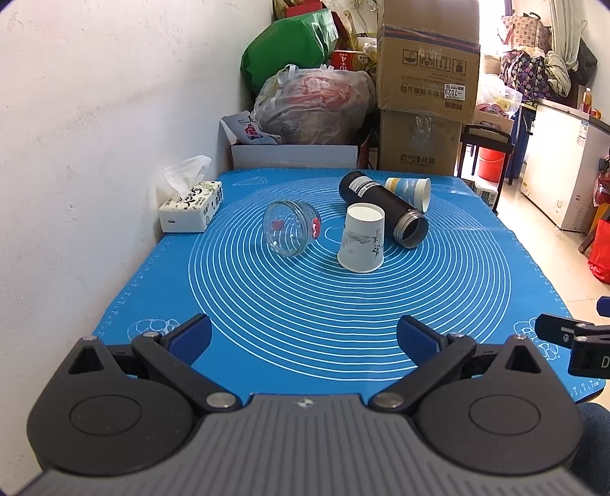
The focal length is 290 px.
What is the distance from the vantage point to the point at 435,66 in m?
0.539

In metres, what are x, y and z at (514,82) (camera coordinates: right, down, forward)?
(1.622, -1.298, 1.488)

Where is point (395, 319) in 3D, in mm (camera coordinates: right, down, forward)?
(105, 83, 316)

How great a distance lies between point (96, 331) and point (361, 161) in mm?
732

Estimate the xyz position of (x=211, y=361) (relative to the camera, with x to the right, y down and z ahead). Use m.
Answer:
(-0.100, 0.118, 0.271)

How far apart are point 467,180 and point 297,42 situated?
70.2cm

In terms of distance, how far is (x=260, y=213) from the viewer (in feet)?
1.787

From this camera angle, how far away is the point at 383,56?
1.828 ft

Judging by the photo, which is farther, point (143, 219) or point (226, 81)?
point (226, 81)

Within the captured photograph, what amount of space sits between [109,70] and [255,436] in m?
0.477

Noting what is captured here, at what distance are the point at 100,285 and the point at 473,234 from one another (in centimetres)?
63.1

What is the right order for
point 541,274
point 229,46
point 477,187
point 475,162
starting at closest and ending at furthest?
point 541,274, point 229,46, point 477,187, point 475,162

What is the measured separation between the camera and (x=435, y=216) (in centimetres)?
52.4

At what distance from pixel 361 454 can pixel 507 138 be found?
989 mm

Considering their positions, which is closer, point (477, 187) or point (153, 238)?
point (153, 238)

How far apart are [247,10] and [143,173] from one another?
819mm

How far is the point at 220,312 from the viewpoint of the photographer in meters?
0.331

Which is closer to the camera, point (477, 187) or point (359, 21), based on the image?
point (477, 187)

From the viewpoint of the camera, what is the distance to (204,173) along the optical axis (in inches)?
20.99

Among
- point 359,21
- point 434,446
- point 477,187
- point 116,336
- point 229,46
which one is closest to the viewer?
point 434,446

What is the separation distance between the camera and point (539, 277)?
1.168 feet

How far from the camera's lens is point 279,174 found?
72.6 centimetres

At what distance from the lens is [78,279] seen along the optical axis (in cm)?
28.9
